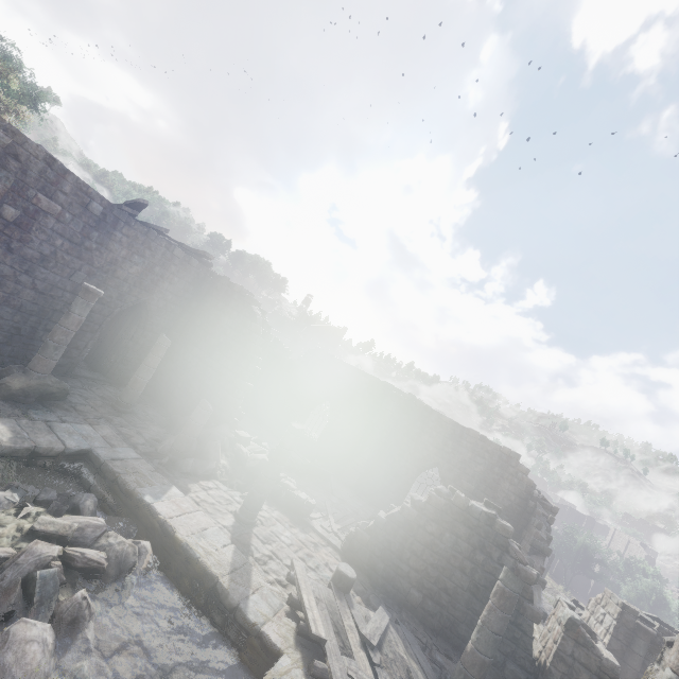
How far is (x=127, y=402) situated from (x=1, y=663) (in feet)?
32.3

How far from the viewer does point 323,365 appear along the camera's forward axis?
24844 mm

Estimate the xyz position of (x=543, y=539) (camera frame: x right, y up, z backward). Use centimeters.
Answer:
(962, -942, -1598)

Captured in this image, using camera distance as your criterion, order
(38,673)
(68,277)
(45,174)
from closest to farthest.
1. (38,673)
2. (45,174)
3. (68,277)

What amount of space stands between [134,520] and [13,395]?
554 cm

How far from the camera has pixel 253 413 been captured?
2533 centimetres

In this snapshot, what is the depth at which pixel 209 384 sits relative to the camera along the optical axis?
15766mm

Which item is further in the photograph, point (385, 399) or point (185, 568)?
point (385, 399)

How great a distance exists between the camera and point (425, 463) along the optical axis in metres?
20.9

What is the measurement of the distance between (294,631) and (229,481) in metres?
6.34

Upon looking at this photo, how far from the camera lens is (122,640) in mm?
5570

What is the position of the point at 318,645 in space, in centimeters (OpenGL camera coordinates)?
(-43, -639, -709)

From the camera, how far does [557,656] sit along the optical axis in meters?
9.33

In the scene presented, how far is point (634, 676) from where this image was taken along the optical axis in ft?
48.1

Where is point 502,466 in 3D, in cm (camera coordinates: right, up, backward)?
(941, -733, -1962)

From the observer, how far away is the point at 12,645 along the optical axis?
4516 mm

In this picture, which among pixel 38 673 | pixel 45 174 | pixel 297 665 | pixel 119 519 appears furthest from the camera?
pixel 45 174

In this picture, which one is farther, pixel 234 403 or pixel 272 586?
pixel 234 403

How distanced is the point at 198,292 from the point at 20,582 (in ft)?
45.3

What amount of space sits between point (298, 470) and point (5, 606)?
43.8ft

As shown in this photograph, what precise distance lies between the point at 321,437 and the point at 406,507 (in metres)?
12.1

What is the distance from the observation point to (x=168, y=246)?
1526 centimetres

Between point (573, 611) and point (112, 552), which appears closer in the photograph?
point (112, 552)
